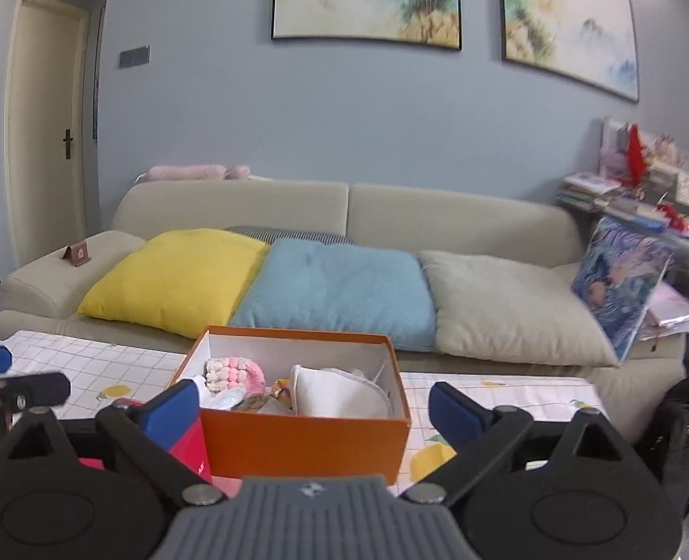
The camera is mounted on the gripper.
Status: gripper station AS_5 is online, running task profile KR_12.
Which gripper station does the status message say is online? AS_5
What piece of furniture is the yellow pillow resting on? The sofa
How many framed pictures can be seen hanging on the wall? There are two framed pictures on the wall.
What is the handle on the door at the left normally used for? Opening and closing the door
Looking at this photo, is the spot @ (x=341, y=392) farther from the camera than the spot at pixel (x=327, y=322)? Answer in JSON. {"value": false}
